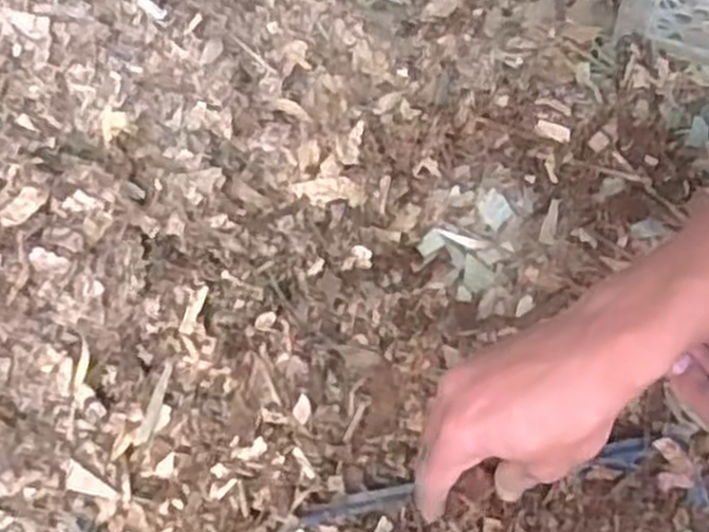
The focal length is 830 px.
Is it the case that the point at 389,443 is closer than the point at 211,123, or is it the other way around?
the point at 389,443

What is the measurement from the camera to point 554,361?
0.411 metres

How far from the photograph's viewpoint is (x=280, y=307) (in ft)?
1.988

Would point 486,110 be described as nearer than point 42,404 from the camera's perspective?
No

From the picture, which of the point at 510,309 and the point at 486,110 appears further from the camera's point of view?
the point at 486,110

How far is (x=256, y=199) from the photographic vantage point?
65.7cm

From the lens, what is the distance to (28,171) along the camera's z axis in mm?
570

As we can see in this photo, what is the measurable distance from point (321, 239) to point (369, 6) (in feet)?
0.763

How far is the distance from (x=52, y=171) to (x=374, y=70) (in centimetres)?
28.2

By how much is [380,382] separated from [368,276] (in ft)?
0.298

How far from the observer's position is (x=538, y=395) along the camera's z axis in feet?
1.354

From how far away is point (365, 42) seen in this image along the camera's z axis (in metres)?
0.734

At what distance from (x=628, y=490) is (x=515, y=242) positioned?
0.204 metres

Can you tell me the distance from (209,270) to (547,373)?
278 mm

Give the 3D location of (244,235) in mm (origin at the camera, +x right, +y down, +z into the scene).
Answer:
(-77, -24, 631)

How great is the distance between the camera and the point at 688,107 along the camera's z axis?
2.177 feet

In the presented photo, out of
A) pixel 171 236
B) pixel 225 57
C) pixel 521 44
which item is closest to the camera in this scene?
pixel 171 236

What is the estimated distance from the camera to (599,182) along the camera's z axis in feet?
2.072

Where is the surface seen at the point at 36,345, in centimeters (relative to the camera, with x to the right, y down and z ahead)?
(-18.7, 4.5, 54.4)

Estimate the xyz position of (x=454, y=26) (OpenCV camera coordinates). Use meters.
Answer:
(0.096, -0.226, 0.764)

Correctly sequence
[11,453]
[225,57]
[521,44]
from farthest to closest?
[521,44], [225,57], [11,453]

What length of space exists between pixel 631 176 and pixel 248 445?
0.343 metres

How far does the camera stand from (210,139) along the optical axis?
64.7cm
